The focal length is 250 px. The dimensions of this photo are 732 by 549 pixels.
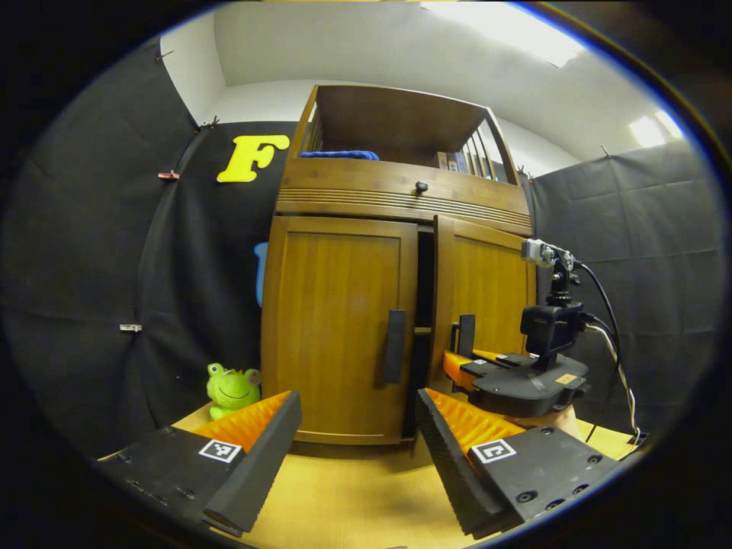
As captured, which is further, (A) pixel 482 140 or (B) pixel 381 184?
(A) pixel 482 140

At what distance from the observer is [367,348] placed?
0.426 metres

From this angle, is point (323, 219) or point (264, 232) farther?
point (264, 232)

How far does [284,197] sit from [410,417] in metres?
0.583

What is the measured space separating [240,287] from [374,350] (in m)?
0.631

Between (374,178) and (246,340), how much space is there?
0.763m

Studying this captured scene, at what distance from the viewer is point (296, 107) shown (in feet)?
3.464

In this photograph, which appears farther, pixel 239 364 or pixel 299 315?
pixel 239 364

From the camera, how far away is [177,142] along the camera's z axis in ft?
2.287

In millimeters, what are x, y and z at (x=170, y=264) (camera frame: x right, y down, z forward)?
(-771, -50, 739)

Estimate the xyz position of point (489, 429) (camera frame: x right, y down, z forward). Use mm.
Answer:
(59, 82, 81)

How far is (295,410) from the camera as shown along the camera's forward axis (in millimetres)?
127

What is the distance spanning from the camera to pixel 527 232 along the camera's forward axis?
466 millimetres

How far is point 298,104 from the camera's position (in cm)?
106.8

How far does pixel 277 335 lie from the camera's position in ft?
1.317

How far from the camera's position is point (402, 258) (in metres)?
0.450

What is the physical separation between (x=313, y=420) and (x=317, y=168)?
591 mm
